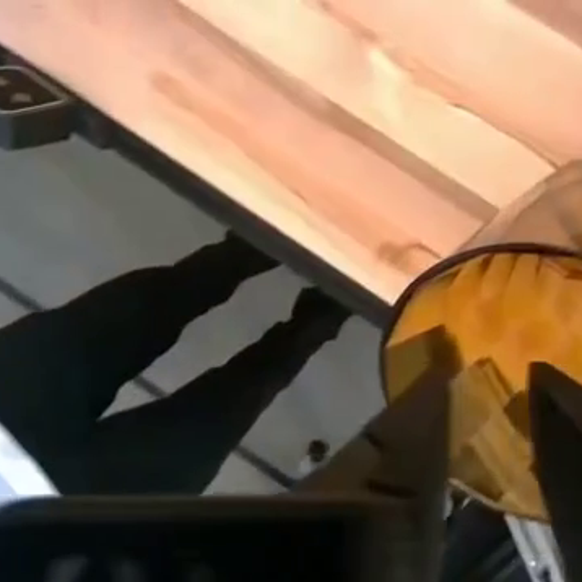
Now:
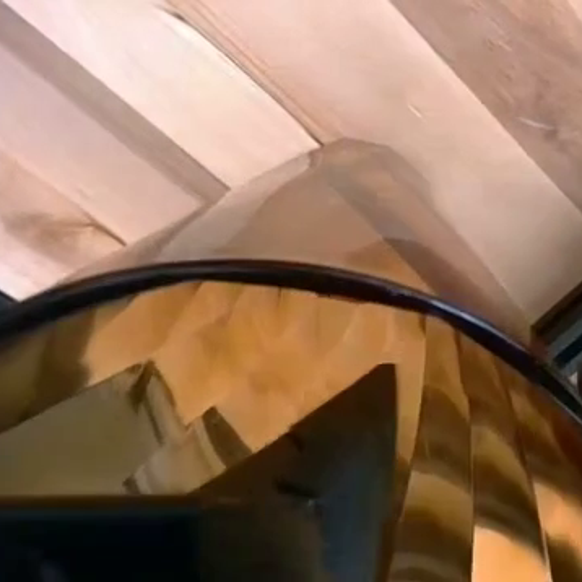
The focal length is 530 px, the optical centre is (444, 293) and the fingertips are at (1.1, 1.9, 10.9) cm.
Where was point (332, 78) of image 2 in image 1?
[557, 120]
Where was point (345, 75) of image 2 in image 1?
[568, 116]
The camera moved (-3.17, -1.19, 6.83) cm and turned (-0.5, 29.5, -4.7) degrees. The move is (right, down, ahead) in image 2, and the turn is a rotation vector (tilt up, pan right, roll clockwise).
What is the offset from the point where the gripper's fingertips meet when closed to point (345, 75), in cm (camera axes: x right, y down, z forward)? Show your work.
Same point in image 1: (568, 116)
Lens distortion: small
Corrected for the turn = (568, 116) rotated by (0.5, -29.5, 4.7) degrees = (304, 109)
Disparity in x = 304 - 345 = -41 px
Pixels from centre = 304 - 444 = -140 px
Depth = (focal length × move right - pixels from centre × move ahead) / disparity = (530 × (-3.17) - (-140) × 6.83) / (-41) = (-1680.1 - (-956.2)) / (-41) = -723.9 / (-41) = 17.7 cm
Right of the camera = (x - centre x) × depth / focal length = (345 - 444) × 17.7 / 530 = -3.3 cm
Down from the camera = (y - centre y) × depth / focal length = (75 - 293) × 17.7 / 530 = -7.3 cm
Offset = (right, down, depth) - fingertips = (-3.3, -7.3, 17.7) - (1.1, 1.9, 10.9) = (-4.4, -9.2, 6.8) cm
Between the fingers? no
